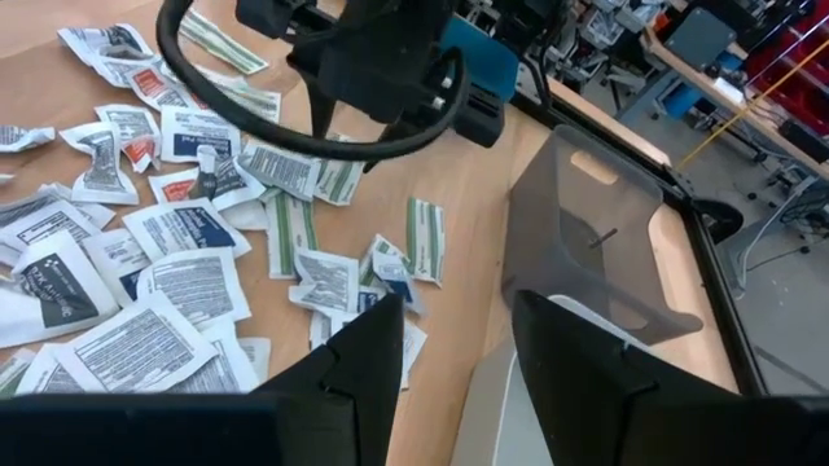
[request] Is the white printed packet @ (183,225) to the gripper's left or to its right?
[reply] left
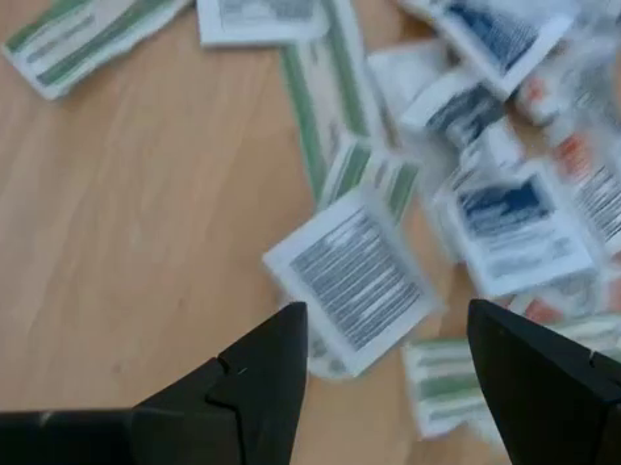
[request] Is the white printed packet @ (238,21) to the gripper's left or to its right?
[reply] left
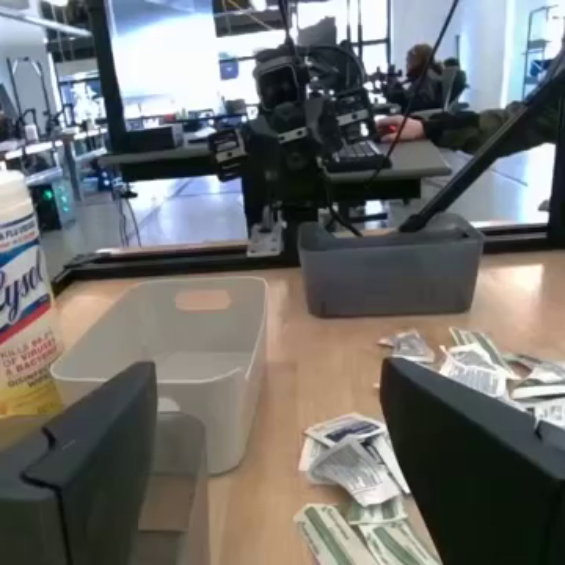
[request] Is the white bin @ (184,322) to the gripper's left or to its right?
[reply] left
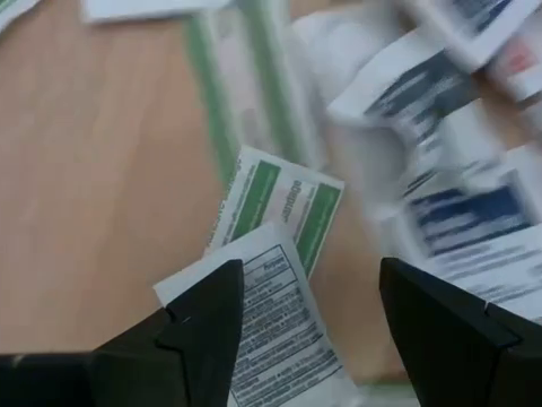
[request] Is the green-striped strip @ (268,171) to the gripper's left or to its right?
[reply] left
